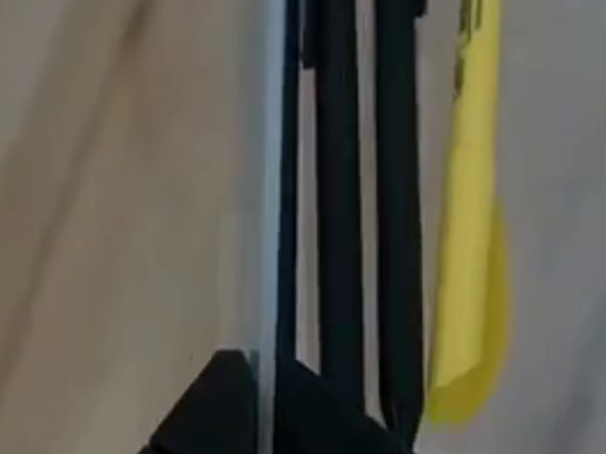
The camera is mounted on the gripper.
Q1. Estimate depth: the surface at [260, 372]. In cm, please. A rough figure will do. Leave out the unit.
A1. 10

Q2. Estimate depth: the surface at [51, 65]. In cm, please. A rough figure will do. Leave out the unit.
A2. 23

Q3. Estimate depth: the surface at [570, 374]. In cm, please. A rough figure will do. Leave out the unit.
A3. 25

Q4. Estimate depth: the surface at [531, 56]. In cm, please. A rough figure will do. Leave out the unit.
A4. 26

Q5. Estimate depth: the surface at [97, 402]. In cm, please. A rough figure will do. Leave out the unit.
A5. 23

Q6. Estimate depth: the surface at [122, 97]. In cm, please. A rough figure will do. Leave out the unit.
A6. 24

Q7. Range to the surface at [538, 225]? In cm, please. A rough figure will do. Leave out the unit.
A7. 25

